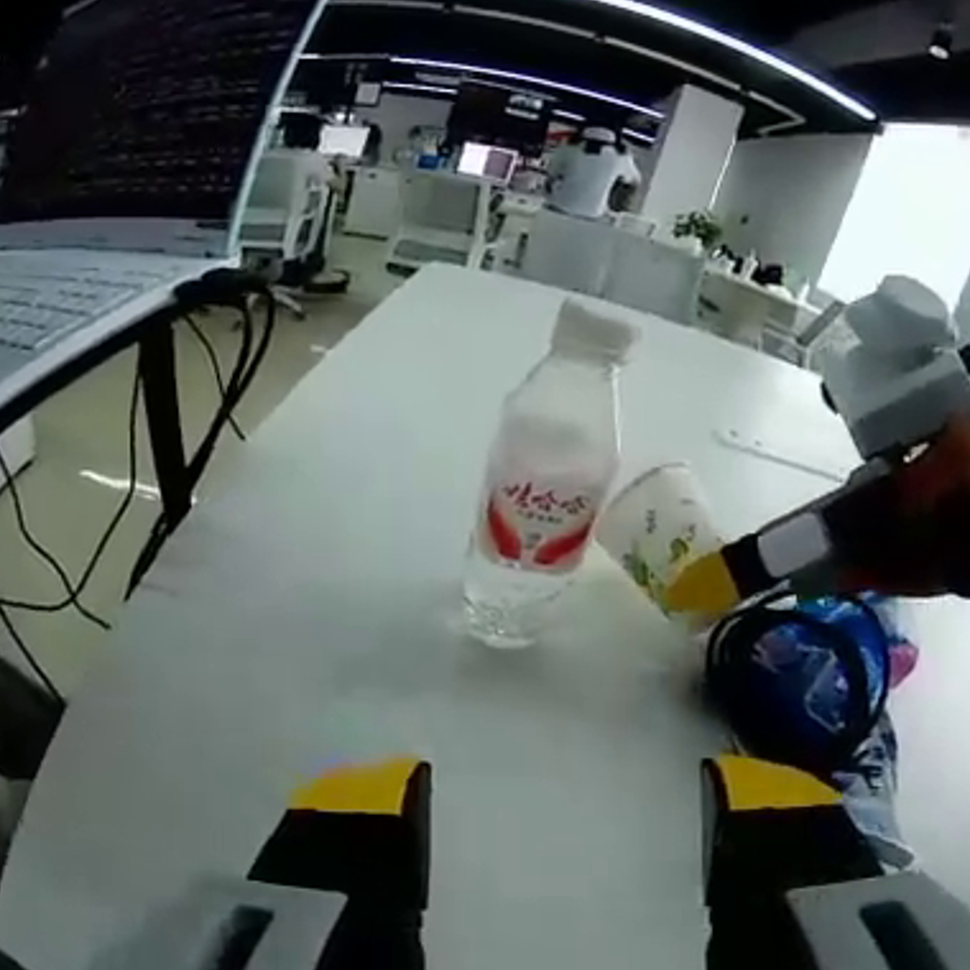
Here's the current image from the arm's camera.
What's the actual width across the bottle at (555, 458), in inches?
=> around 2.0 inches
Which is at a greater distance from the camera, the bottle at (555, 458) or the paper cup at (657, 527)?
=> the paper cup
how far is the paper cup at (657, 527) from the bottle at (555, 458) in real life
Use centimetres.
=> around 9.5 centimetres
